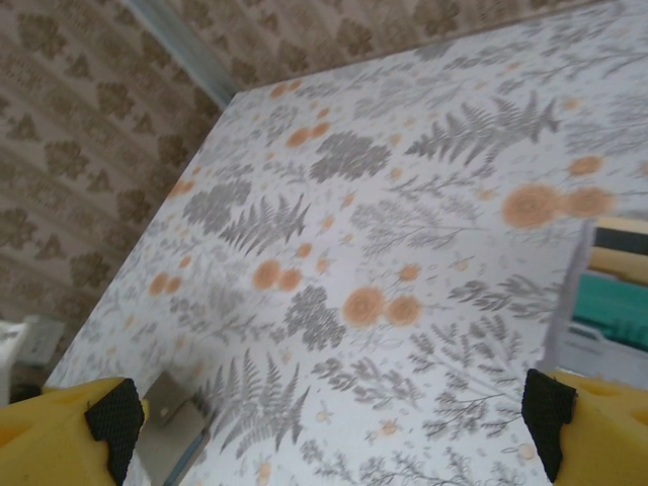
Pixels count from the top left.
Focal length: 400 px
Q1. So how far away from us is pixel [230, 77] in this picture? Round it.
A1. 0.85 m.

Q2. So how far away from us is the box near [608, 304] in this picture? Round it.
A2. 0.23 m.

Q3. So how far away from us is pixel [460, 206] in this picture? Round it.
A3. 0.38 m.

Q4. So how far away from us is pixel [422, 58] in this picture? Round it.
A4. 0.54 m.

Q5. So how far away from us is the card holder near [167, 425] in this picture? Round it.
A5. 0.40 m.

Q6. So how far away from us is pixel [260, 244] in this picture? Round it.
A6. 0.51 m.

